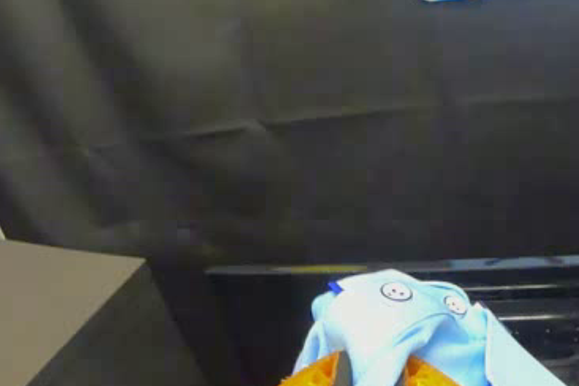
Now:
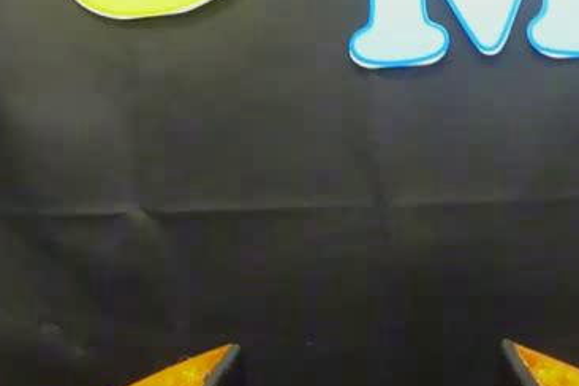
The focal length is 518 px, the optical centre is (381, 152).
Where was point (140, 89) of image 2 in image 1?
[251, 30]
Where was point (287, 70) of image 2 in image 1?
[366, 7]
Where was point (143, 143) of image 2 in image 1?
[258, 72]
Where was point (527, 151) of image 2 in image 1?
[559, 62]
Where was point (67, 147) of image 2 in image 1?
[194, 81]
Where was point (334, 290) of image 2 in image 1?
[417, 175]
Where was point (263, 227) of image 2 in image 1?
[359, 129]
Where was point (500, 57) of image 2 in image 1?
out of view
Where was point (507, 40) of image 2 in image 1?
out of view
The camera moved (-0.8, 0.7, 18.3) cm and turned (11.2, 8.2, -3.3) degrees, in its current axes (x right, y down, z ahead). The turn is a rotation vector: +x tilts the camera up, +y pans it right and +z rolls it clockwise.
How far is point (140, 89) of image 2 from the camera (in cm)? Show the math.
Same point in image 1: (251, 30)
Lens distortion: too large to triangulate
Depth ~ 58.5 cm
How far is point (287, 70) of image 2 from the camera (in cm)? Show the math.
Same point in image 1: (366, 7)
Lens distortion: too large to triangulate
Depth ~ 57.9 cm
